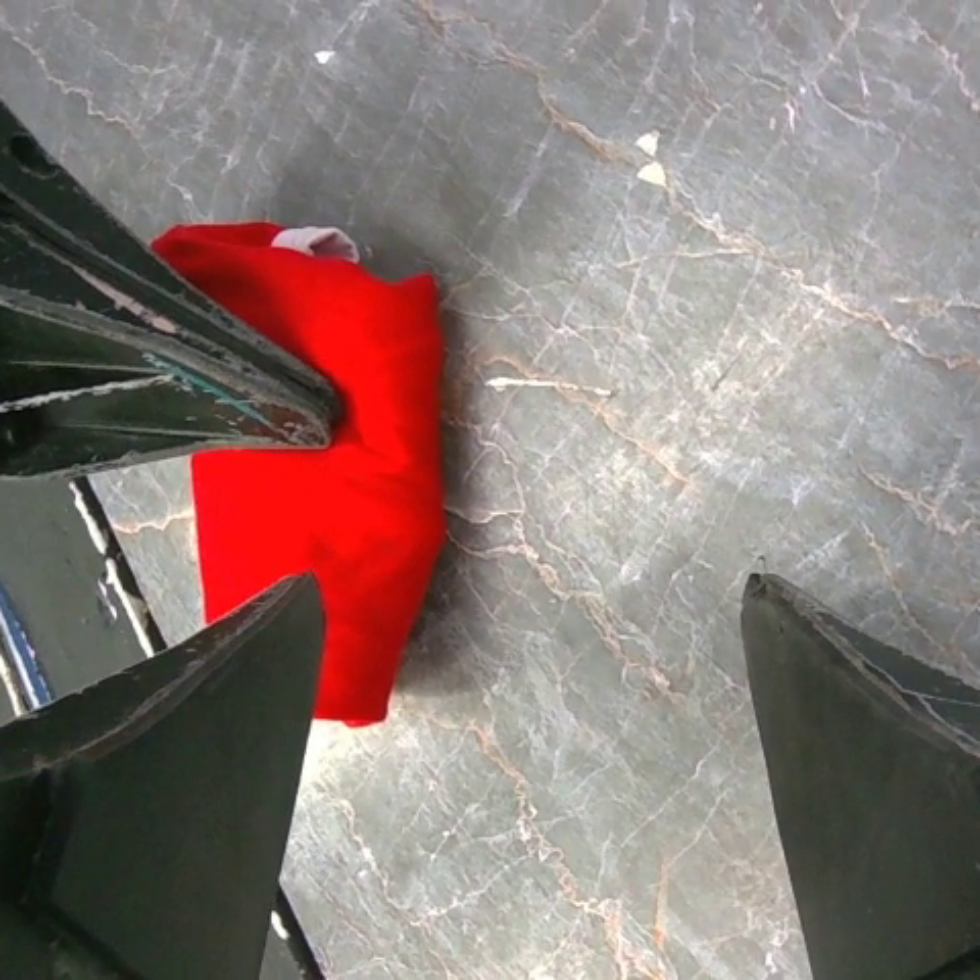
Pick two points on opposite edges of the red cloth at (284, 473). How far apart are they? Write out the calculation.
Physical size ≈ 6.4 cm
Edges: (194, 486), (439, 451)
Size in the image = √((439 − 194)² + (486 − 451)²) = 247 px
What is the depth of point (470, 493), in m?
0.22
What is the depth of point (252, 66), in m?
0.26
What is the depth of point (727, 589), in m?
0.19
